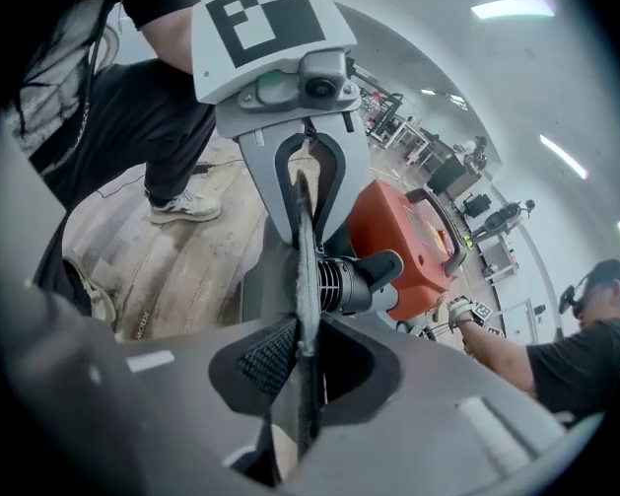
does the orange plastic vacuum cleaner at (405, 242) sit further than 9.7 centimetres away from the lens Yes
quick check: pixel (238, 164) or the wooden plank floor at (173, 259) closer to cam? The wooden plank floor at (173, 259), it seems.
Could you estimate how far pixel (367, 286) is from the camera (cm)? The camera is 14.7 centimetres from pixel (367, 286).
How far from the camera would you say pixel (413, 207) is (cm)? Roughly 22.2 centimetres from the viewpoint.
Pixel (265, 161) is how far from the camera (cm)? I'd estimate 9.5 centimetres.
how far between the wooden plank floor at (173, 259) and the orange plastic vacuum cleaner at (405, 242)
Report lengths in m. Approximately 0.620 metres.
